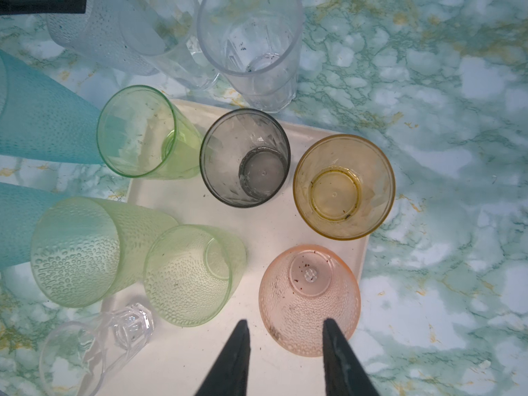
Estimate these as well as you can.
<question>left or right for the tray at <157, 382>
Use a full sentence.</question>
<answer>For alignment with the tray at <157, 382>, the direction of travel is left.</answer>
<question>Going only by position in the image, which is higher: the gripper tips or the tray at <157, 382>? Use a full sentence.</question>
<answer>The gripper tips are higher in the image.</answer>
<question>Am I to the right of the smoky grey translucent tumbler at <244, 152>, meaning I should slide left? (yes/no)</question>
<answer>Yes</answer>
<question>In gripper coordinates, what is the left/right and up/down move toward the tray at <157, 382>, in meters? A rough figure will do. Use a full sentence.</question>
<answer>The alignment correction needed for the tray at <157, 382> in the gripper frame is 0.14m to the left and 0.20m down.</answer>
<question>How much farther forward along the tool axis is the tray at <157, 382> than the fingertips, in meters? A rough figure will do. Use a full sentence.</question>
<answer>The forward offset of the tray at <157, 382> from the gripper's fingertips along the tool axis is 0.08m.</answer>
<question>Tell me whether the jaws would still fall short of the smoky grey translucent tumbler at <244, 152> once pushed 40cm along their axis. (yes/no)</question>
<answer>No</answer>
